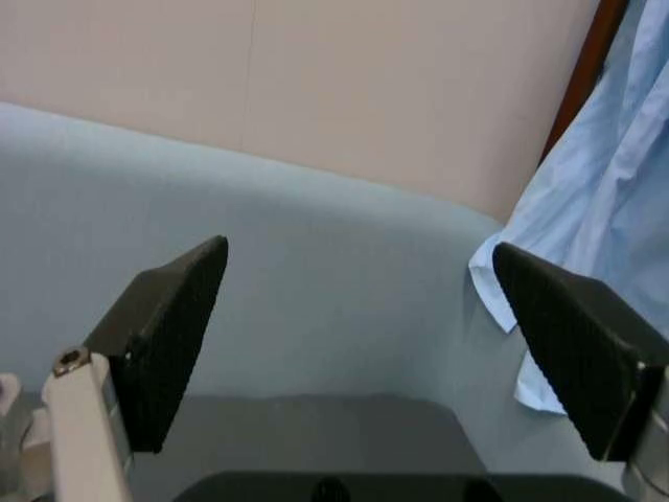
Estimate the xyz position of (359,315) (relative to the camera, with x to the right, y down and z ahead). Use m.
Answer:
(0.064, 0.105, 0.777)

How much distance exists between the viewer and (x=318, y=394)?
805 millimetres

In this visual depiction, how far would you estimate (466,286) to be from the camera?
0.81 meters

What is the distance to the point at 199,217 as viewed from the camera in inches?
25.22

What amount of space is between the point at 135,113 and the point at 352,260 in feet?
1.55

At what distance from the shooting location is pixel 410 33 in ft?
2.20

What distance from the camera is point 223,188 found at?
643 mm

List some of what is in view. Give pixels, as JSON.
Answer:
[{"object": "shirt", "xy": [616, 179]}]

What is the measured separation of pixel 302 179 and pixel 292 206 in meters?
0.05

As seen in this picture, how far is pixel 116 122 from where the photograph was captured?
62.6 centimetres

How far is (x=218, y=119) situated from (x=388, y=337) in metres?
0.52

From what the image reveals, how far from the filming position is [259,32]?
61.6cm

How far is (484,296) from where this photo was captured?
2.535 feet

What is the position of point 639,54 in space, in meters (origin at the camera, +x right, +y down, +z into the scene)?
(0.572, -0.277, 0.626)

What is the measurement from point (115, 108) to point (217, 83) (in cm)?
18.6
